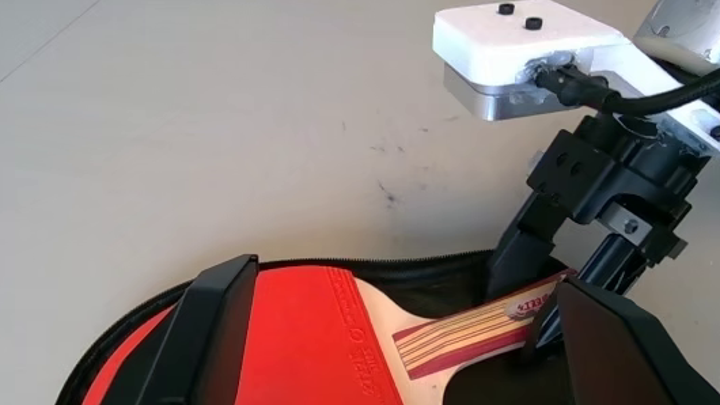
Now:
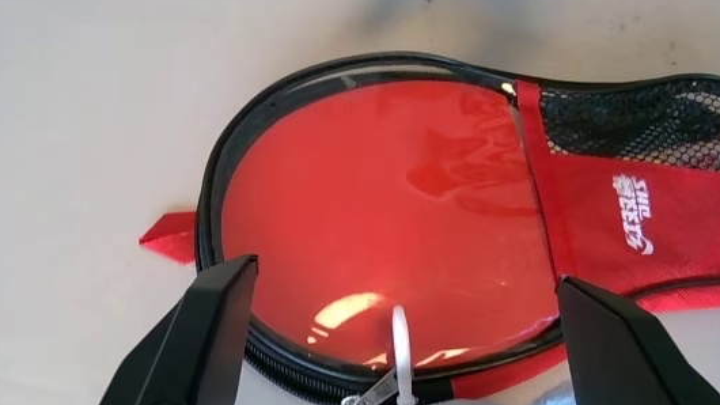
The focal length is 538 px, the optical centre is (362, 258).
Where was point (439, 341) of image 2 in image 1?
out of view
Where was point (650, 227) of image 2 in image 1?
out of view
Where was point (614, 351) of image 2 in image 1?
on the gripper
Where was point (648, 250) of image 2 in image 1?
out of view
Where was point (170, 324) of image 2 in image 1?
on the gripper
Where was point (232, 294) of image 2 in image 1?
on the gripper
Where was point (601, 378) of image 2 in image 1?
on the gripper
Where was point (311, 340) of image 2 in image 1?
out of view
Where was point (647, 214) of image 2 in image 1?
out of view
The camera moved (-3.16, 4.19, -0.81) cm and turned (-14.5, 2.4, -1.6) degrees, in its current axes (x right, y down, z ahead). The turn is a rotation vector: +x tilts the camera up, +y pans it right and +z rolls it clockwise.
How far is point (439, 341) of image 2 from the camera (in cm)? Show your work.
In image 1: out of view, so can't triangulate
Estimated depth ≈ 22.9 cm
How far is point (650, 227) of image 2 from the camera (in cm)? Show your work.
In image 1: out of view, so can't triangulate
Estimated depth ≈ 24.5 cm
